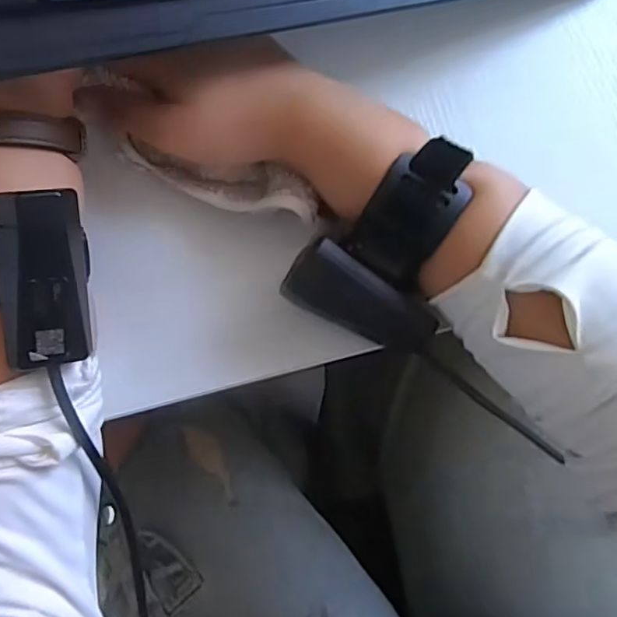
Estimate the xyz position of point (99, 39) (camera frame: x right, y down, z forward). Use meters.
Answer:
(-0.085, -0.111, 0.219)

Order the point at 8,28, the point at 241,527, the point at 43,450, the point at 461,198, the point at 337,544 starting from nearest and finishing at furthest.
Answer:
the point at 8,28, the point at 43,450, the point at 461,198, the point at 241,527, the point at 337,544

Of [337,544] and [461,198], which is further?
[337,544]

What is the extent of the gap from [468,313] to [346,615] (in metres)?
0.291

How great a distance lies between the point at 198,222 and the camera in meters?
0.336

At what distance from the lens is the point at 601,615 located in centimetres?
43.6

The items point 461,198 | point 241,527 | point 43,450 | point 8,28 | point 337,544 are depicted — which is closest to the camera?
point 8,28

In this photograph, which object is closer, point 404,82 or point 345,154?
point 345,154

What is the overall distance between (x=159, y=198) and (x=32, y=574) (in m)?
0.198

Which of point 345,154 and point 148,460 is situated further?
point 148,460

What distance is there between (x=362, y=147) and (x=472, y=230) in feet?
0.199

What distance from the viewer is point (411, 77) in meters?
0.542

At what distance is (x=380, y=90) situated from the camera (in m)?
0.537

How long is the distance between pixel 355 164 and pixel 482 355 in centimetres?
10.4

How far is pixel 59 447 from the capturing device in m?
0.229

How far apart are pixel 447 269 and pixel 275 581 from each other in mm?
293

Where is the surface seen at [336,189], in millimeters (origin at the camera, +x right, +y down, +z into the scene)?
(13, -58, 279)

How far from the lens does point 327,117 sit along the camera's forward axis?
0.265 metres

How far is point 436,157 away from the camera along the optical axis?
0.265 meters

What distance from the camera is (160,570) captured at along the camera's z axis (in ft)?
1.439

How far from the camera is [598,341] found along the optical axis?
0.788 ft

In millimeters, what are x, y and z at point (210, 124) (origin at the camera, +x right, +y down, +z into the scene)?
(-48, -90, 272)

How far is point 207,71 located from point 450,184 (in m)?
0.127
